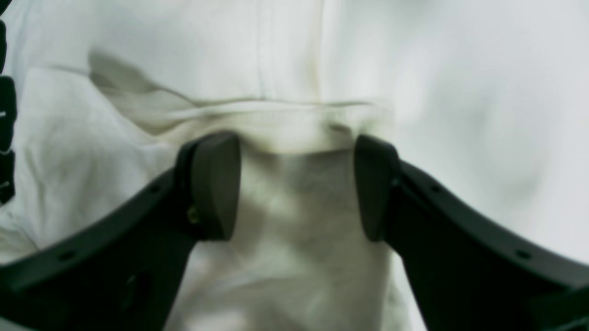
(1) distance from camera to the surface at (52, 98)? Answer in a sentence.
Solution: The depth is 4.8 inches.
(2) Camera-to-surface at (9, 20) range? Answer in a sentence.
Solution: The camera is 5.2 inches from the surface at (9, 20).
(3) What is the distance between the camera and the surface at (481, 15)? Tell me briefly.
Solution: Roughly 4.8 inches from the viewpoint.
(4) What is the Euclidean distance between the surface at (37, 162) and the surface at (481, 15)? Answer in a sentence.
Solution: I'd say 8.9 inches.
